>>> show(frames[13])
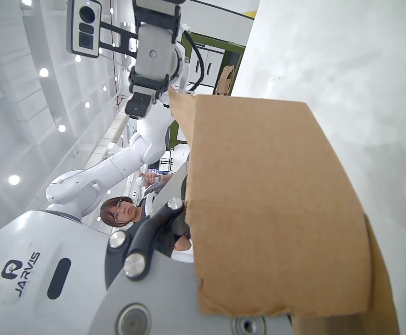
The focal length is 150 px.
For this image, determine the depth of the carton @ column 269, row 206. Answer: roughly 5.6cm
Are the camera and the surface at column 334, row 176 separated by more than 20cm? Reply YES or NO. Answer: NO
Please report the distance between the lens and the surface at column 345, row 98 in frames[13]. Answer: roughly 17.5cm
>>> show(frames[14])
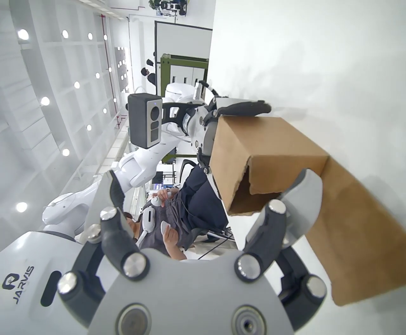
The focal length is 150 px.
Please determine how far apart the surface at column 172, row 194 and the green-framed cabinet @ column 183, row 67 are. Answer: roughly 74.7cm
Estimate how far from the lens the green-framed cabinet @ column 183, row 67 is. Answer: roughly 81.1cm
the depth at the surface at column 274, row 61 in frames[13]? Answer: roughly 30.4cm
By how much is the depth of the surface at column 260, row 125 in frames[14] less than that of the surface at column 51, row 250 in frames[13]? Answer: 9.9cm
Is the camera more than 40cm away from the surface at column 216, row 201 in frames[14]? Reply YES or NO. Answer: YES
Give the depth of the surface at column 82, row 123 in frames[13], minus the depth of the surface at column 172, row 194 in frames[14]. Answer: 391.1cm
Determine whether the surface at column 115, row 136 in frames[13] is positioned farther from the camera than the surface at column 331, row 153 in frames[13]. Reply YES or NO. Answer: YES
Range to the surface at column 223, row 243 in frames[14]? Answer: roughly 91.6cm
